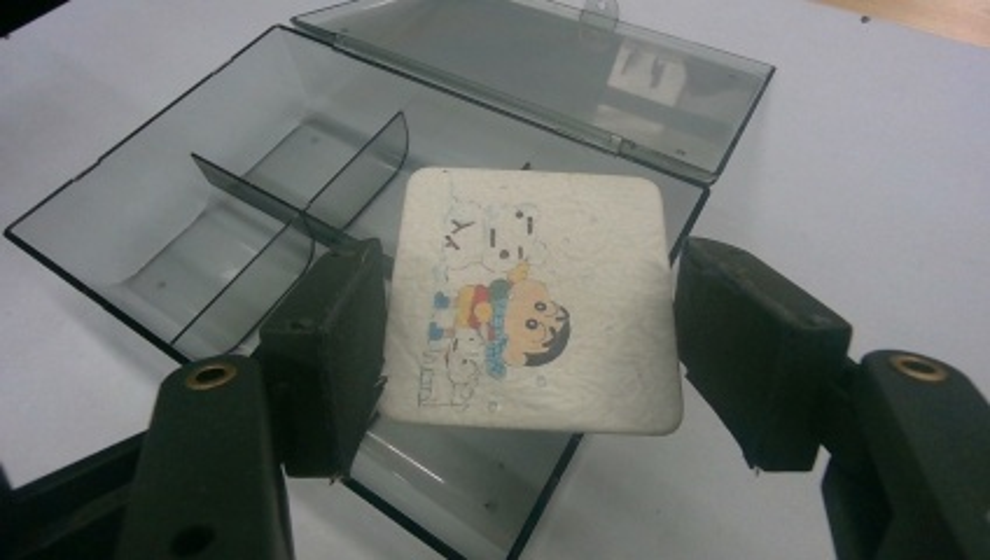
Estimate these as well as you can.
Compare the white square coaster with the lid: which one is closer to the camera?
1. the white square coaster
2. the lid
1. the white square coaster
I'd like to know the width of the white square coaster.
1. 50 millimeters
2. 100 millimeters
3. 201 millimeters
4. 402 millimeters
1. 50 millimeters
